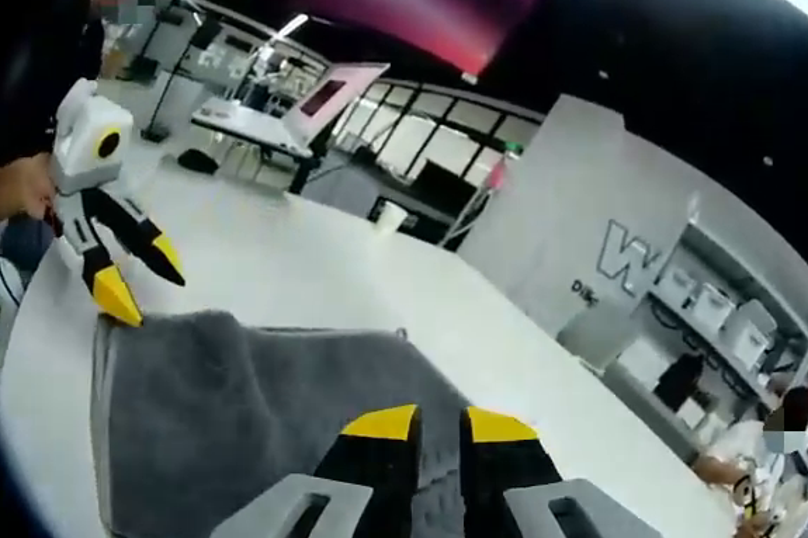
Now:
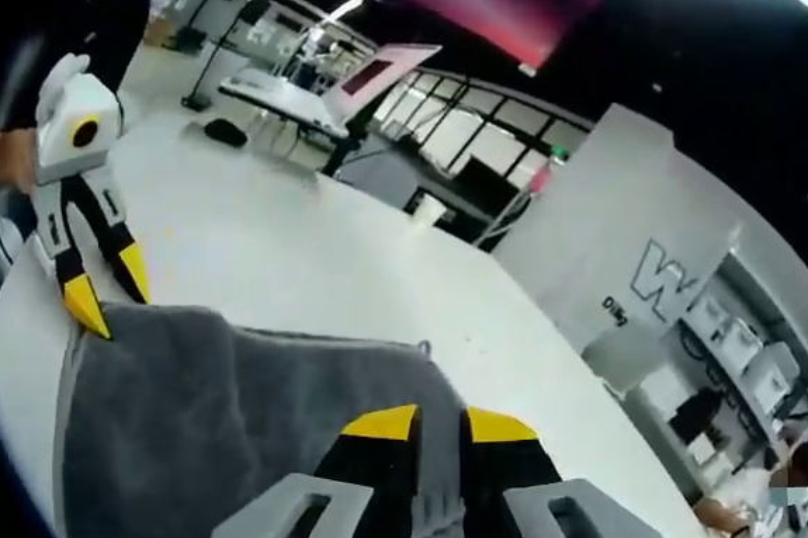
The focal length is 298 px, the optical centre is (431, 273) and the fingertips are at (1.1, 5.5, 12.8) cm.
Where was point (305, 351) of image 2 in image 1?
[306, 341]
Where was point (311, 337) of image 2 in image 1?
[306, 330]
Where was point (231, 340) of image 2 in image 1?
[244, 335]
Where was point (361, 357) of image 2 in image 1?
[351, 344]
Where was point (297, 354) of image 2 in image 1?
[299, 343]
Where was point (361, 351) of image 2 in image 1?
[351, 338]
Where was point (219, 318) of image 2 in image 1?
[231, 317]
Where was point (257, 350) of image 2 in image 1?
[267, 341]
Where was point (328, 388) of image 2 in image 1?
[328, 370]
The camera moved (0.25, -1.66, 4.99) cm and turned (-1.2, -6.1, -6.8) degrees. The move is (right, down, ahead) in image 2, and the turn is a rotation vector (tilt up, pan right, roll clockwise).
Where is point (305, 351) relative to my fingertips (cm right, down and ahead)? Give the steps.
In image 1: (306, 341)
Lens distortion: too large to triangulate
Depth by eye: about 21.5 cm
Right of the camera: about -9.9 cm
Down from the camera: about 6.2 cm
From the fingertips = (right, down, depth) - fingertips = (-9.9, 6.2, 21.5) - (1.1, 5.5, 12.8) = (-11.0, 0.7, 8.7) cm
Between the fingers? no
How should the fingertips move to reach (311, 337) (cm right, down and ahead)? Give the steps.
In image 1: (306, 330)
Lens distortion: too large to triangulate
Depth by eye: about 24.2 cm
Right of the camera: about -10.5 cm
Down from the camera: about 5.6 cm
From the fingertips = (right, down, depth) - fingertips = (-10.5, 5.6, 24.2) - (1.1, 5.5, 12.8) = (-11.6, 0.1, 11.4) cm
Between the fingers? no
